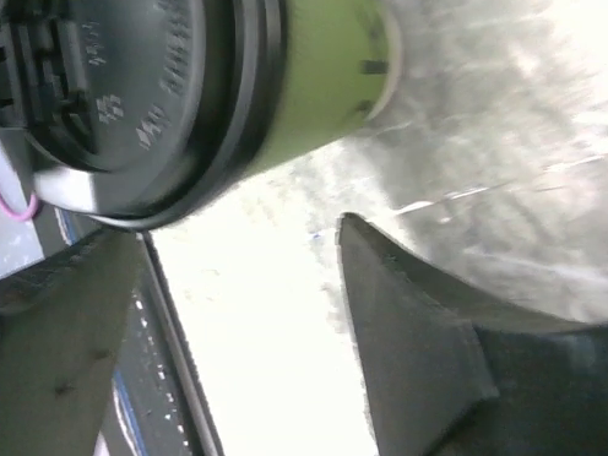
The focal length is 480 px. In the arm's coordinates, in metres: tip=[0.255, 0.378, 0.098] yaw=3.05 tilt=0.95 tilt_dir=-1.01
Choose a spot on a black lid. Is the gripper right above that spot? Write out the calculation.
Black lid: at (121, 6)
Spot straight below the gripper: (368, 180)
Gap right in the image ≈ 0.009 m, ignoring height (the point only appears left of the landing spot because of the viewpoint)
Gap up in the image ≈ 0.059 m
Image right, in the arm's axes = (cos(yaw), sin(yaw)) = (cos(3.05), sin(3.05)) = (-0.996, 0.091)
Image up, in the arm's axes = (-sin(yaw), cos(yaw)) = (-0.091, -0.996)
Move = gap right × image right + gap up × image up = 0.009 × (-0.996, 0.091) + 0.059 × (-0.091, -0.996) = (-0.014, -0.058) m
Goal = tip + move = (0.255, 0.378) + (-0.014, -0.058) = (0.241, 0.320) m
Distance to move = √((-0.014)² + (-0.058)²) = 0.060 m
Lined up (within 0.02 m)? 0.060 ≥ 0.02, so no
